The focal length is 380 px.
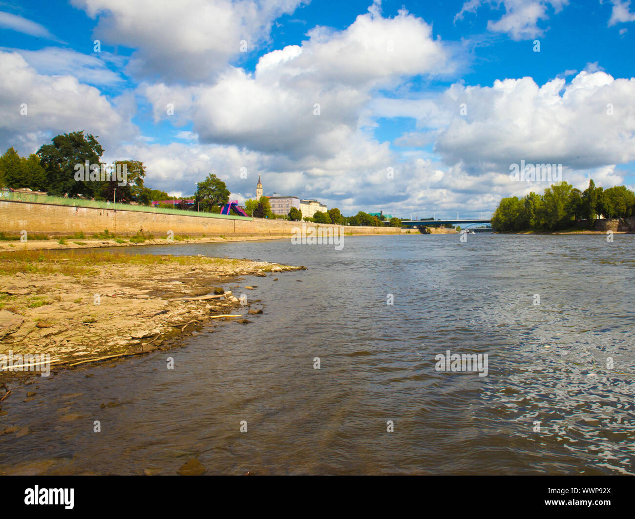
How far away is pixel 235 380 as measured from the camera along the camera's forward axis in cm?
880

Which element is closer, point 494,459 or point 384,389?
point 494,459

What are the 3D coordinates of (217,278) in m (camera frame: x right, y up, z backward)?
(-6.79, -1.31, -25.47)

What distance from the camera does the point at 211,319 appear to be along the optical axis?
14.5 meters

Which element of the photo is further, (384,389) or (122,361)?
(122,361)

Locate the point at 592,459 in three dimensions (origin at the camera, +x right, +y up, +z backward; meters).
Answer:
(4.14, -3.02, -5.66)

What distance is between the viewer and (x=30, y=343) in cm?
1002

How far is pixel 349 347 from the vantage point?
11352 millimetres

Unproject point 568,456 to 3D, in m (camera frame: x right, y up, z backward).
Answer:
(3.81, -3.00, -5.72)

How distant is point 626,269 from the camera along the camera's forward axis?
32.0 m

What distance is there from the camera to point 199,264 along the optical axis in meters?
31.8

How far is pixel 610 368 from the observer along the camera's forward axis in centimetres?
938

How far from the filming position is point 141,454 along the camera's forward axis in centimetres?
573

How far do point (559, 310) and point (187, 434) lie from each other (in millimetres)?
15933

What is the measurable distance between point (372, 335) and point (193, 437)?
24.6 ft

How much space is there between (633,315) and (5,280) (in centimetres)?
2771

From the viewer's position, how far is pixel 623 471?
5336 mm

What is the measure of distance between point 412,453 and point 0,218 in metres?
72.0

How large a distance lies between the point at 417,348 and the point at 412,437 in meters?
5.05

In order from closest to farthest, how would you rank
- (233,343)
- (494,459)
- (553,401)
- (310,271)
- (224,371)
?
(494,459) < (553,401) < (224,371) < (233,343) < (310,271)

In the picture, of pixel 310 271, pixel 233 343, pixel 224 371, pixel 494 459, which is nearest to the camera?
pixel 494 459

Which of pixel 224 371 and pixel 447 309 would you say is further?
pixel 447 309

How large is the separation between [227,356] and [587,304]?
16519mm
